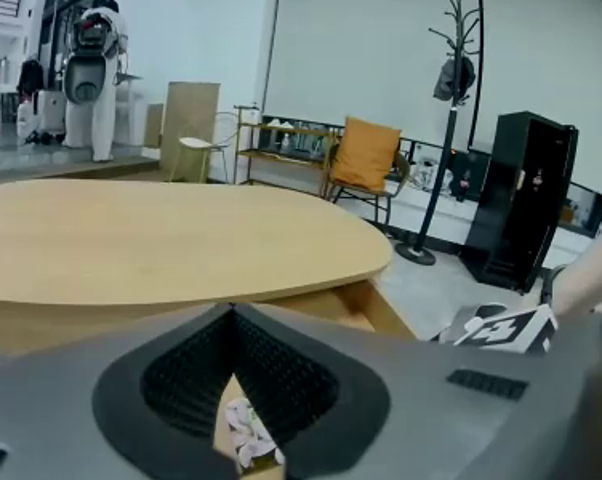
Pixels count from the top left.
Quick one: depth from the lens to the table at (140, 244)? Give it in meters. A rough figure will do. 0.33
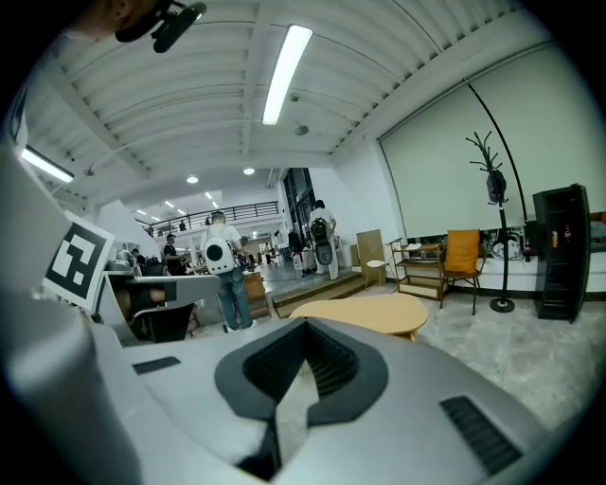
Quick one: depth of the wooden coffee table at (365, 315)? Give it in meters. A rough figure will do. 0.88
